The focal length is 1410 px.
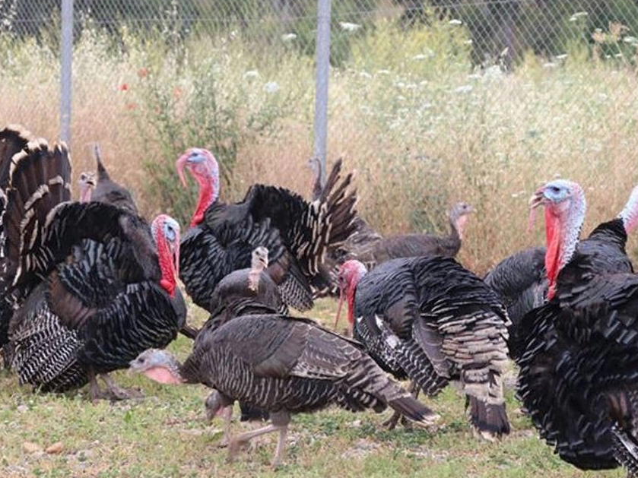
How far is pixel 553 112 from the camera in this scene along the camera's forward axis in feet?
32.9

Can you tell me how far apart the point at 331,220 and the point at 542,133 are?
223 centimetres

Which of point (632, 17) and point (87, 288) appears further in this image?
point (632, 17)

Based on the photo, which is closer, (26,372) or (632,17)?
(26,372)

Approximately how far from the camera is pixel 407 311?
6.58m

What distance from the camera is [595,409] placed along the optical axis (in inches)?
209

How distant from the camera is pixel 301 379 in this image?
6.08 m

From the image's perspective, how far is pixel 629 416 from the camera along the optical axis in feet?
17.0

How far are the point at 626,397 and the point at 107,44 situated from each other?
8467 millimetres

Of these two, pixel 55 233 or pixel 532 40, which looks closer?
pixel 55 233

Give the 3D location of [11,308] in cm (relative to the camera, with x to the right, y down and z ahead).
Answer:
(-168, 38, 773)

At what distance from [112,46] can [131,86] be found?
851mm

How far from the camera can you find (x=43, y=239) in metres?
7.50

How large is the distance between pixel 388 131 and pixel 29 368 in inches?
162

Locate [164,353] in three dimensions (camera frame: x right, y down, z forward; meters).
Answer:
(-0.74, 0.55, 6.78)

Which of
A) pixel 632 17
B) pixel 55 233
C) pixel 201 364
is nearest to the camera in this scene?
pixel 201 364

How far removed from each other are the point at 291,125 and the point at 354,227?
314 centimetres

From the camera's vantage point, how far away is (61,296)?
24.4 ft

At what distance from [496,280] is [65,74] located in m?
4.78

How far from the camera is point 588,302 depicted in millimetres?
5408

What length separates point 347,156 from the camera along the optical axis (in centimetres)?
1075

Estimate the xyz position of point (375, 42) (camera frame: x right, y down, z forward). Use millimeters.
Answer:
(468, -1631, 11712)

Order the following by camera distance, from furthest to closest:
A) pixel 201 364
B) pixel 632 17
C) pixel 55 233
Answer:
pixel 632 17 → pixel 55 233 → pixel 201 364
